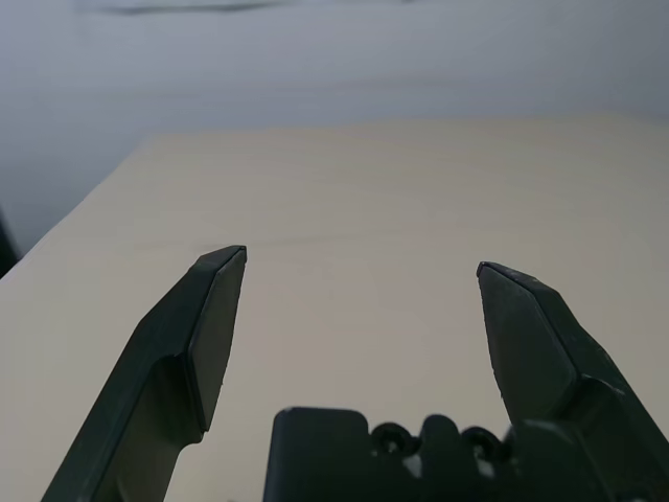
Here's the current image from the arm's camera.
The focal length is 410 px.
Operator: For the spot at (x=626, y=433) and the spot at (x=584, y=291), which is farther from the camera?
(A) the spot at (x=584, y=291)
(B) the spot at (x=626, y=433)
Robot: (A) the spot at (x=584, y=291)
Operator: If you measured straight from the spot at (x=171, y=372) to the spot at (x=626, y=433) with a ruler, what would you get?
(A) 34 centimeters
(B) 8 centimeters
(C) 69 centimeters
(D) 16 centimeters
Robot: (B) 8 centimeters
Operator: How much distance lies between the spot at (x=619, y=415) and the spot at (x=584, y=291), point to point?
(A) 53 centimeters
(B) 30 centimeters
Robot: (B) 30 centimeters
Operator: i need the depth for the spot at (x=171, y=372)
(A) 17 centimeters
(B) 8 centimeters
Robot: (B) 8 centimeters
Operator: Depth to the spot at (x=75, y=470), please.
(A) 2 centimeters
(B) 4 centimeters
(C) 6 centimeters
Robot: (C) 6 centimeters
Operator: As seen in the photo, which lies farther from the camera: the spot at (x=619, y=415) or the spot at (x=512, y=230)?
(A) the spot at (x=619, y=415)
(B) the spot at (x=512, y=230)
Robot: (B) the spot at (x=512, y=230)
